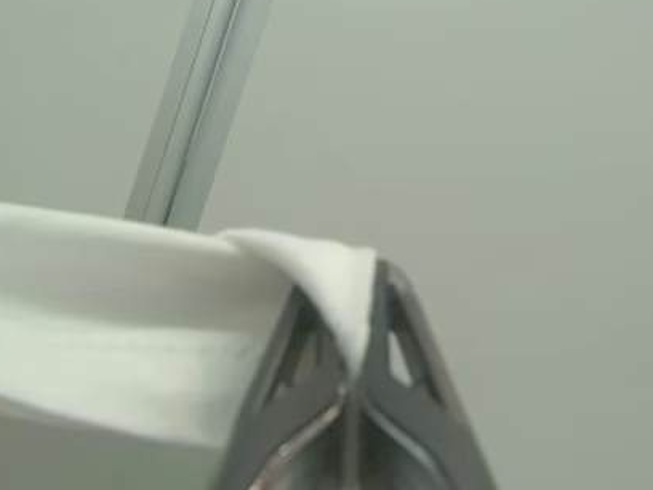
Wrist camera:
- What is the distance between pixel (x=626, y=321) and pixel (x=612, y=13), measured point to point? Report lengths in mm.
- ~279 mm
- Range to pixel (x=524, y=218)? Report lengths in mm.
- ~702 mm
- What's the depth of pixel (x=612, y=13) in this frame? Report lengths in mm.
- ~699 mm
